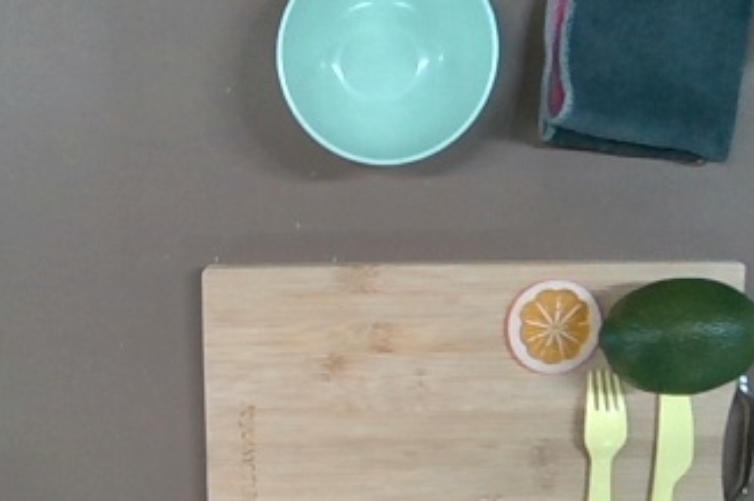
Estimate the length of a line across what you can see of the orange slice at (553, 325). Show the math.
Physical size: about 5.6 cm
Opposite edges: (553, 281), (553, 372)
Size in the image = 372 - 281 = 91 px
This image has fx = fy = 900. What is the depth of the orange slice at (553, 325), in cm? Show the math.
Depth = focal length * physical size / size in the image = 900 * 5.6 / 91 = 55.4 cm
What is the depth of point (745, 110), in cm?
53.5
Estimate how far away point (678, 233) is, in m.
0.549
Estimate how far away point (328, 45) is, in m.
0.522
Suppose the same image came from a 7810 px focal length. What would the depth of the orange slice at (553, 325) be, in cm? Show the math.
Depth = focal length * physical size / size in the image = 7810 * 5.6 / 91 = 480.6 cm
